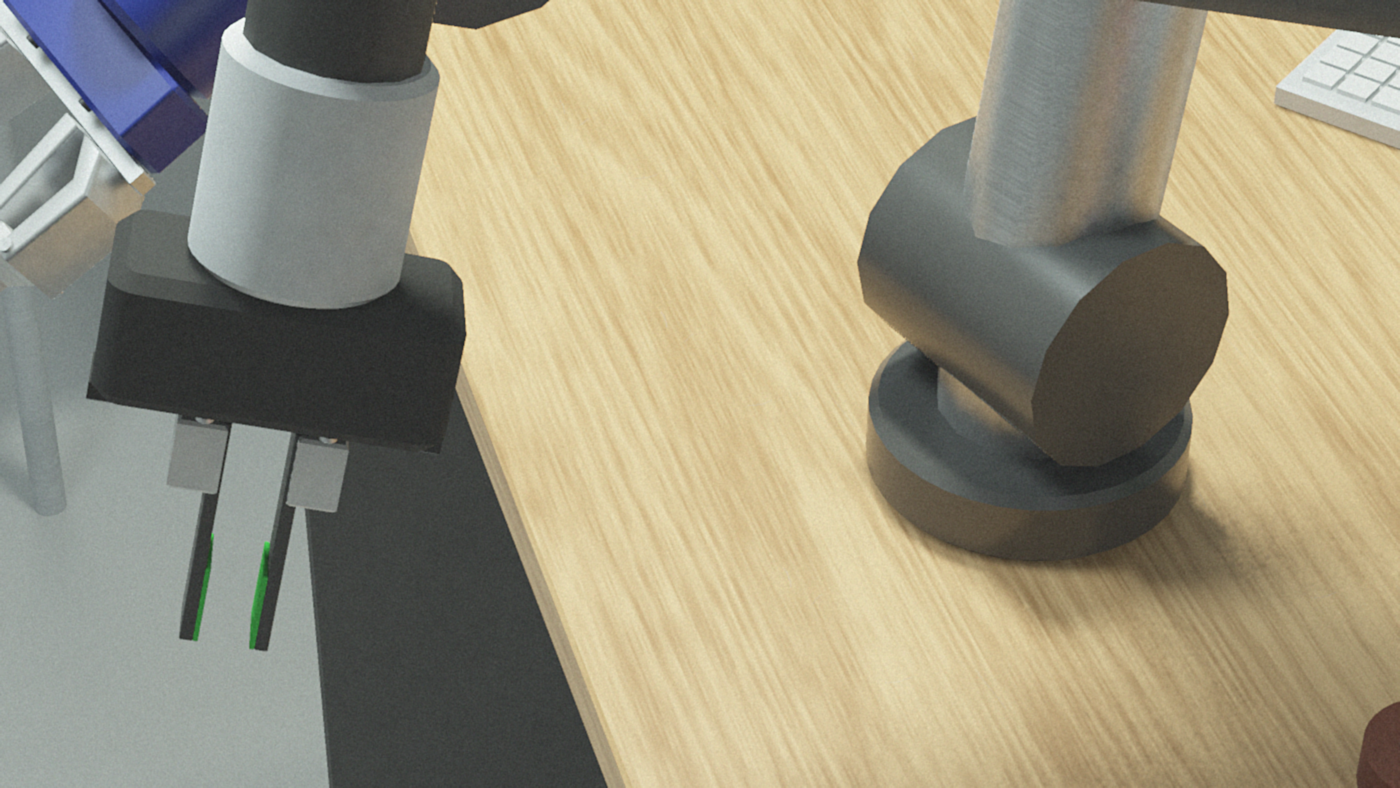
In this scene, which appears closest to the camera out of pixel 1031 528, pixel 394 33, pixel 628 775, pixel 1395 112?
pixel 394 33

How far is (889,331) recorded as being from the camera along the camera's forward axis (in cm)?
145.4

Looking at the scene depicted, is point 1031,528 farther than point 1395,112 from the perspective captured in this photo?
No

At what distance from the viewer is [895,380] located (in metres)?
1.368

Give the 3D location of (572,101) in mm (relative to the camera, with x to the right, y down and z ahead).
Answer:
(-64, -148, 1604)

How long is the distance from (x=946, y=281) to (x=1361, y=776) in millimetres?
257

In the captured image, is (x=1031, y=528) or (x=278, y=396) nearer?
(x=278, y=396)

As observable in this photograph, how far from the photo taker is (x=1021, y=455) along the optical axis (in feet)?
4.354

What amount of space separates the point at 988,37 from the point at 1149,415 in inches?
15.54

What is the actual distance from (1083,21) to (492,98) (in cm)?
46.6

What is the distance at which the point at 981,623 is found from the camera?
1298mm

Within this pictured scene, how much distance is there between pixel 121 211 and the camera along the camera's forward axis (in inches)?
37.58

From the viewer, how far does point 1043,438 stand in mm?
1279

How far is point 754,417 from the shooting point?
1.403m

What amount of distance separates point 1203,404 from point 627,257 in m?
0.280

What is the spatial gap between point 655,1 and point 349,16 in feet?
2.876

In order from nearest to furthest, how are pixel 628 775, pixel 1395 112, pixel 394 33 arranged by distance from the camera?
pixel 394 33, pixel 628 775, pixel 1395 112

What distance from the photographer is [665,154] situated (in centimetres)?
156.7

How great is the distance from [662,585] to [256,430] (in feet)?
5.024

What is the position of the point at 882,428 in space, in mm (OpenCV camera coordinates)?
(77, 15, 1344)

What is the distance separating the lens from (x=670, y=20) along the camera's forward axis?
5.466ft

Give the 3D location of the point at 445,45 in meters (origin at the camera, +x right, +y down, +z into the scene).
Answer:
(-0.132, -0.181, 1.645)
